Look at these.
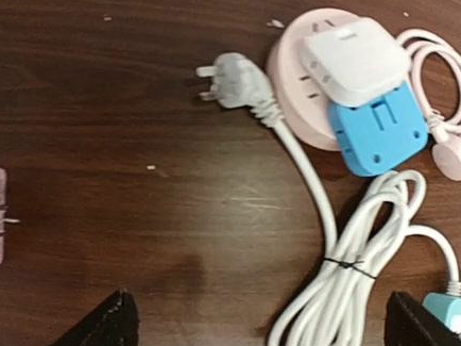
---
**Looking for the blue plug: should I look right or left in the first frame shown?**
right

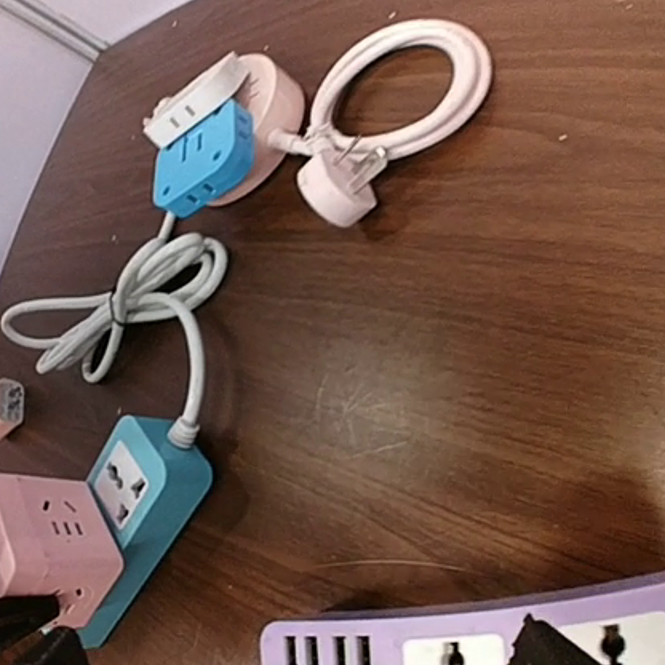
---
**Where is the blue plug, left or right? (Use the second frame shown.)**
left

